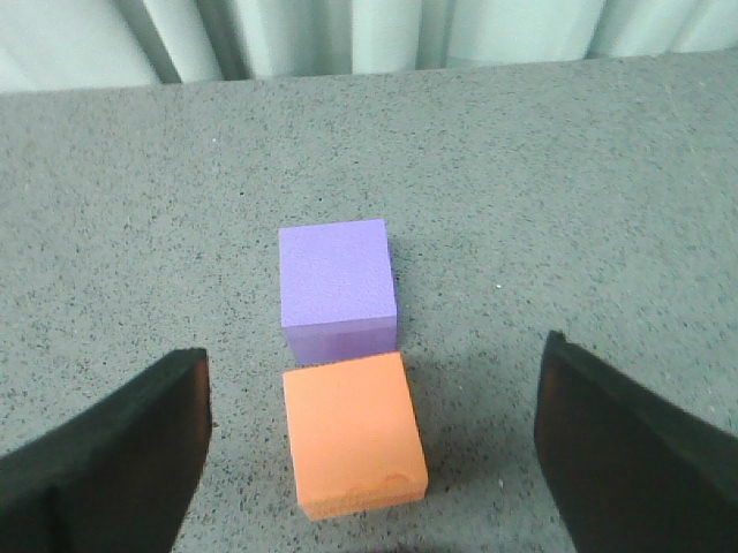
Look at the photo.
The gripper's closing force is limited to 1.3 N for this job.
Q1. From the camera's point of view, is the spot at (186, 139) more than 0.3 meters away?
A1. yep

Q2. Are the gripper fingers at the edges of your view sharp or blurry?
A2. Blurry and out of focus.

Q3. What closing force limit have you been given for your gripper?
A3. 1.3 N

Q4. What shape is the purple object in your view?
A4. It is shaped like a cube.

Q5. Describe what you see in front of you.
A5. A purple cube and an orange cube sit close together on a grey speckled surface, with the orange one nearer the bottom of the view. Pale folded material hangs along the back, and two dark gripper fingers reach in from the lower left and lower right.

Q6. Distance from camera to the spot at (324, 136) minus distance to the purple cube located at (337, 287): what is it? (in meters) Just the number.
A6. 0.131

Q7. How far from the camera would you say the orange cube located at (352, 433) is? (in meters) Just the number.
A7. 0.260

